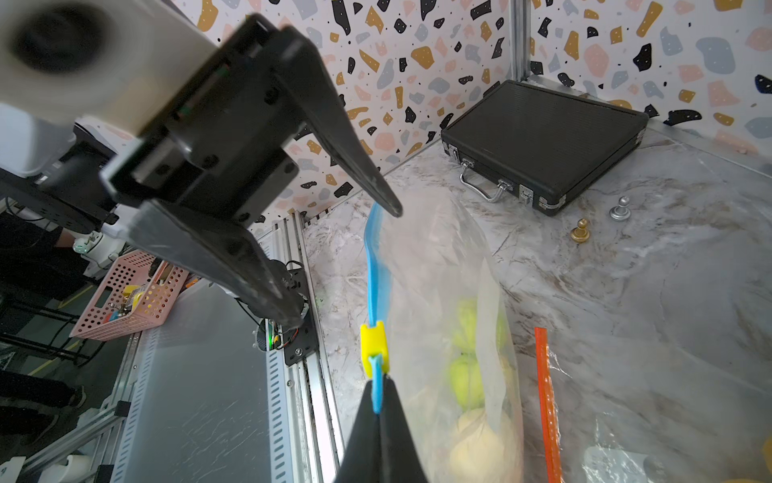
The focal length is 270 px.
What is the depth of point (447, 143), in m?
0.61
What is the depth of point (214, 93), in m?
0.11
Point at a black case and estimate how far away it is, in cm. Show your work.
Position in the image: (543, 139)
Edge pixels: (452, 123), (609, 168)
Span in pixels = sqrt((609 - 452)^2 + (168 - 123)^2) = 163 px
True span ≈ 30.2 cm
Distance from the camera = focal length * true span / span in pixels = 270 * 30.2 / 163 = 50.0 cm
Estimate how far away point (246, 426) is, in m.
0.48
